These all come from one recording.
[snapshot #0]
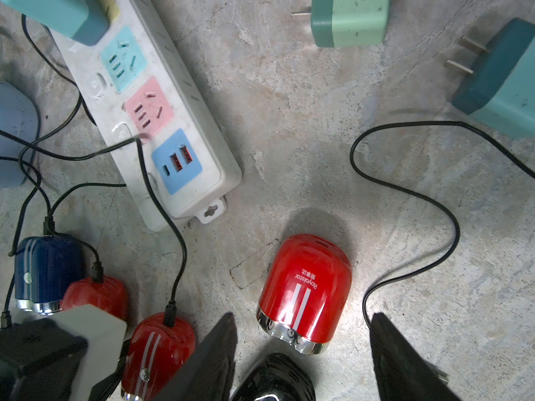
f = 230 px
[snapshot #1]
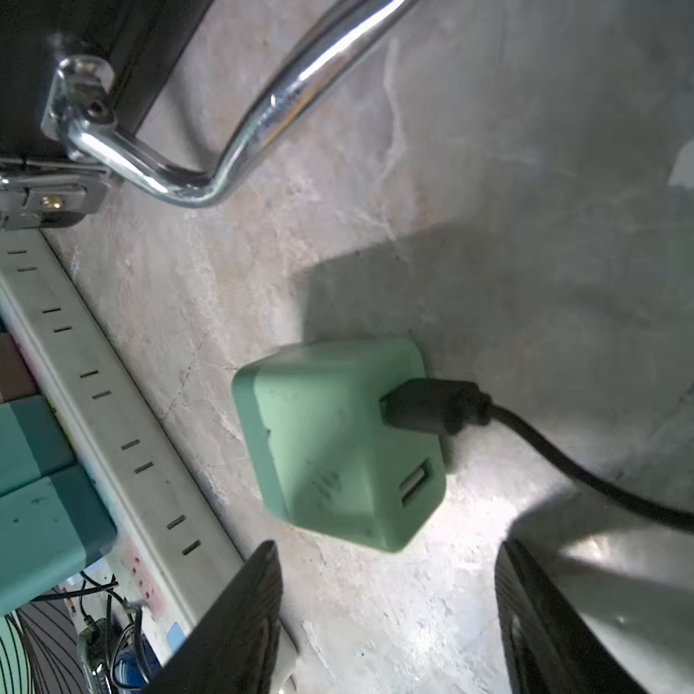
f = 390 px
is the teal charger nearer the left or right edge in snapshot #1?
Left
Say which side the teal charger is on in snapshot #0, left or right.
Right
